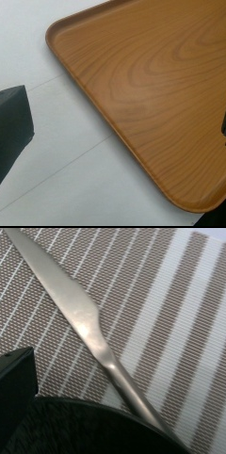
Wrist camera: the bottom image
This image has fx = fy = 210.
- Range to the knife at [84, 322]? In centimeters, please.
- 13.0 cm
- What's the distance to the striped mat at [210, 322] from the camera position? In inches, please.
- 5.1 in
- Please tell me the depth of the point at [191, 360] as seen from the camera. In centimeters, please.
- 12.5 cm
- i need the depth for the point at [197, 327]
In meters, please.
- 0.128 m
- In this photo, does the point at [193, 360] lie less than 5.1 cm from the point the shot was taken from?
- no
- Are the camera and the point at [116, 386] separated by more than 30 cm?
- no
